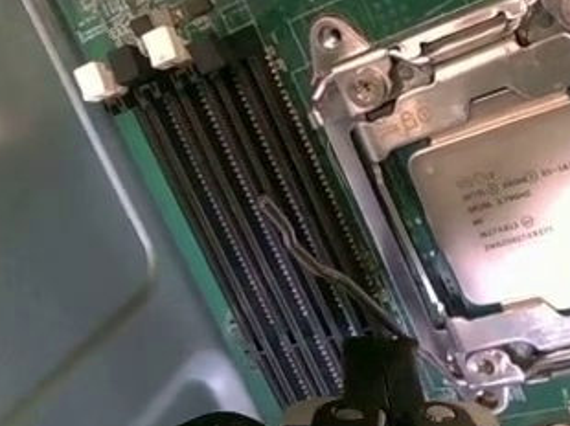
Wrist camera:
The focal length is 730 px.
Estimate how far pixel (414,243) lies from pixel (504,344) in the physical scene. In the real scene, pixel (504,344) and pixel (414,243) are separated by 3.0 centimetres, point to point.
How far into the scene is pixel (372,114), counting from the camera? The depth of pixel (372,114) is 15.6 centimetres.
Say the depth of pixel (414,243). From where the picture was taken, pixel (414,243) is about 16.6 centimetres away.
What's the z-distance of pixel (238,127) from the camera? The distance from the camera to pixel (238,127) is 16.9 centimetres.
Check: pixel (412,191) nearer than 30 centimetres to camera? yes
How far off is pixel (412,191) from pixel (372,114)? The Euclidean distance from pixel (372,114) to pixel (412,191) measures 2.0 centimetres.
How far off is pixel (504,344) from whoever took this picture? The distance between the lens and pixel (504,344) is 16.5 centimetres.
